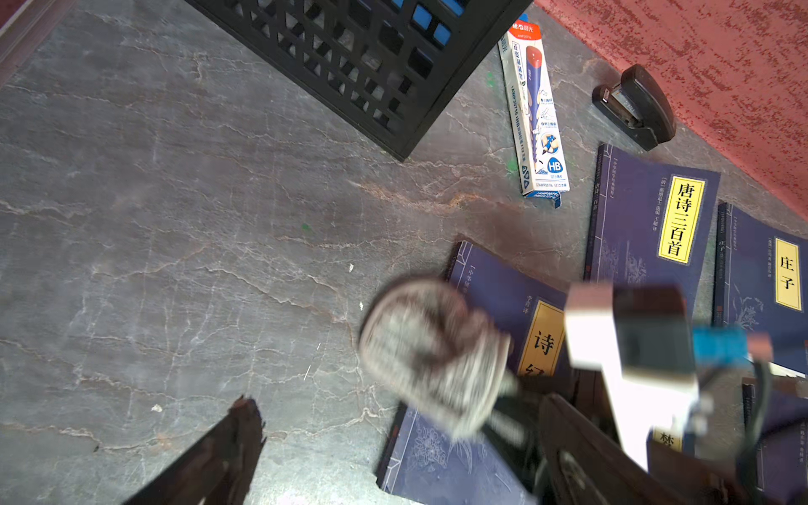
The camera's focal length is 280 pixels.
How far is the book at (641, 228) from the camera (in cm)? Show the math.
Physical span: about 13.4 cm
Endpoints: (591, 218), (706, 242)
Span in the image = sqrt((706 - 591)^2 + (242 - 218)^2) = 117 px
Distance = focal length * physical span / span in the image = 280 * 13.4 / 117 = 32.1 cm
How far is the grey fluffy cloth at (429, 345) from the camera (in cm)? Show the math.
Physical span: about 10.0 cm
Endpoints: (376, 303), (496, 397)
Span in the image = sqrt((496 - 376)^2 + (397 - 303)^2) = 152 px
Distance = focal length * physical span / span in the image = 280 * 10.0 / 152 = 18.4 cm
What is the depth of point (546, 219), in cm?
29.8
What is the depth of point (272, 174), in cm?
21.6
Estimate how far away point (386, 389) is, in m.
0.218
